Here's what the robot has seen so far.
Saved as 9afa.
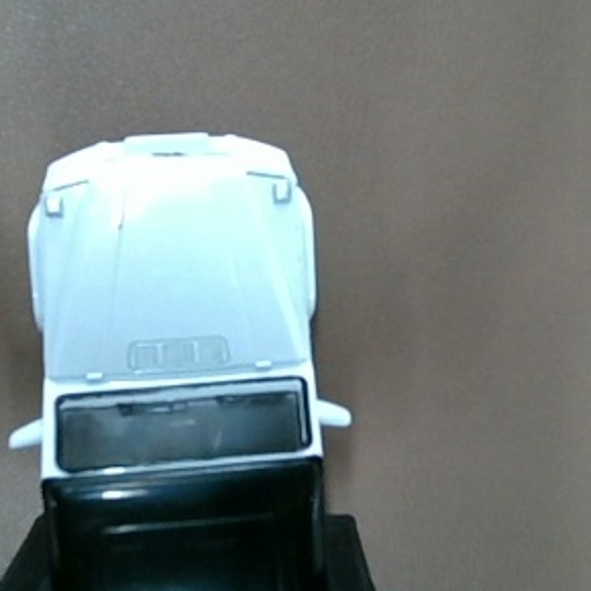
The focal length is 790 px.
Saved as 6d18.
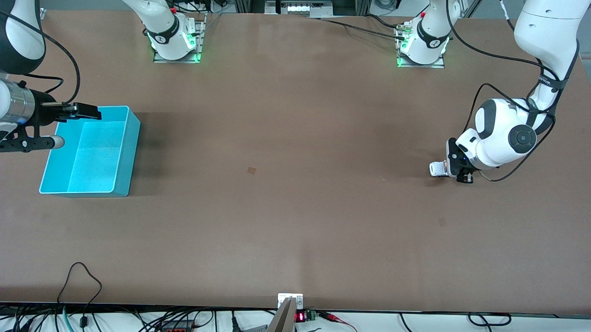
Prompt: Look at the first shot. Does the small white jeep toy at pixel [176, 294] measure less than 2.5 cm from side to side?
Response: No.

